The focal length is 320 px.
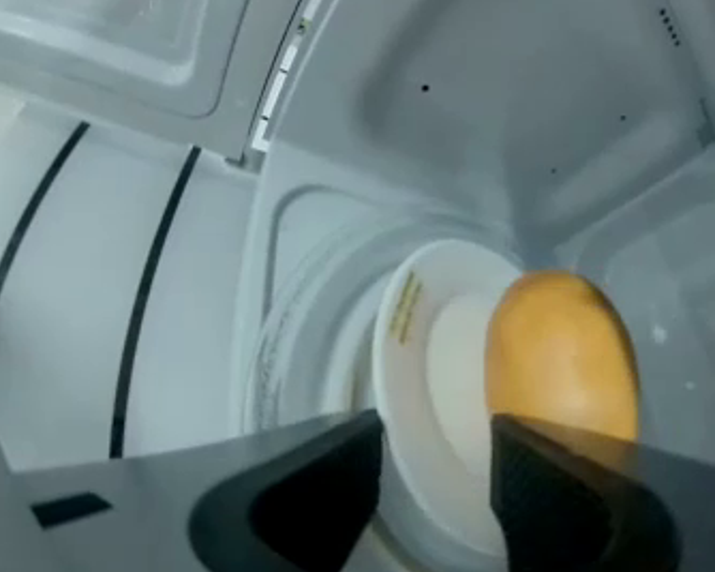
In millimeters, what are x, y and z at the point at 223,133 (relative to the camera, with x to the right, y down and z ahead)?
(-77, -81, 168)

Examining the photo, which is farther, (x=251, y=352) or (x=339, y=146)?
(x=339, y=146)

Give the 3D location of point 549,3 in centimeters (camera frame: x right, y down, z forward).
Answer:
(7.6, -12.2, 9.2)

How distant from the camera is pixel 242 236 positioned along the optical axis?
0.604 ft

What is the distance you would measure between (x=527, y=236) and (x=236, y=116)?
23.7cm

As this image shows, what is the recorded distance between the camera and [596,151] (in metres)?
0.180

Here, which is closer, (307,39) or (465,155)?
(307,39)

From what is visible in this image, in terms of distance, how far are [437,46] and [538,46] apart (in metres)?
0.052

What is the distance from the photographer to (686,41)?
7.9 cm

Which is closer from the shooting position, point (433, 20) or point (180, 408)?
point (433, 20)

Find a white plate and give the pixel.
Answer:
(429, 423)

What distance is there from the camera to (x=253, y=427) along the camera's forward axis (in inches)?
5.18

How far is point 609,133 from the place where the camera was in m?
0.163

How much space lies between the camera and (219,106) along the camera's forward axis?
0.152 meters

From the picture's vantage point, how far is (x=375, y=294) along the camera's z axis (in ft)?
0.511

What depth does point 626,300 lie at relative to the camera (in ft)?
0.679

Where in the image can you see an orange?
[561, 358]

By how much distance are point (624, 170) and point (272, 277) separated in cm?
25.5

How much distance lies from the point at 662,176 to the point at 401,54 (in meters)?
0.226
